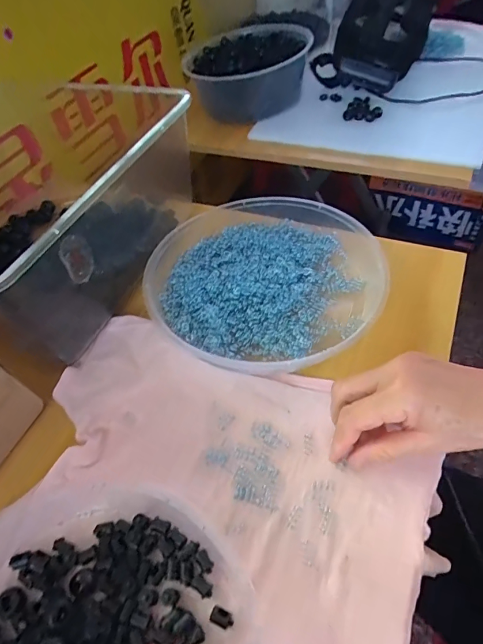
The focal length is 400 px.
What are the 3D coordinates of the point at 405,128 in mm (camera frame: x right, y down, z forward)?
(310, -365, 764)

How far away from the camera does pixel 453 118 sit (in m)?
0.736

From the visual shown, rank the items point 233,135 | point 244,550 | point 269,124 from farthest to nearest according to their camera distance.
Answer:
point 269,124
point 233,135
point 244,550

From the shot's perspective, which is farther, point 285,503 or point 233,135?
point 233,135

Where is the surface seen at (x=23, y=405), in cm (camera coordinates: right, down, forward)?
(-19.2, 7.3, 35.6)

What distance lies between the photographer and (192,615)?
260mm

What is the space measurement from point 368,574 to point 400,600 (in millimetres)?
24

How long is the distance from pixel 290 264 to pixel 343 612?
295mm

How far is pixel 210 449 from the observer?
327 millimetres

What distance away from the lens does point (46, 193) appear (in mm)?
603

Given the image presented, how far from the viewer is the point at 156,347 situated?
1.262 ft

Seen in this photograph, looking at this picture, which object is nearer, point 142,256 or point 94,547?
point 94,547

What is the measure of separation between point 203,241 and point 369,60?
0.466 m

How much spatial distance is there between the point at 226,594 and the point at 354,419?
0.144m

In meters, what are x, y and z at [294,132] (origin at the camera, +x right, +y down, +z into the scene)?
(0.104, -0.372, 0.792)

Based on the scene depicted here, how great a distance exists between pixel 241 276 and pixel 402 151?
2.100ft

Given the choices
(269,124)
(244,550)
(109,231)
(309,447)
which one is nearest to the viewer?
(244,550)

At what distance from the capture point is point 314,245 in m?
0.445

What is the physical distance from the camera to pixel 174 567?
275 mm

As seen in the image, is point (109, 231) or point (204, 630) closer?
point (204, 630)

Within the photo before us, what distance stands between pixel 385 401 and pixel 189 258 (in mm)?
268

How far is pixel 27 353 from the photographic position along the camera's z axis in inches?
14.05

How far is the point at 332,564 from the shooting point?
0.273 meters
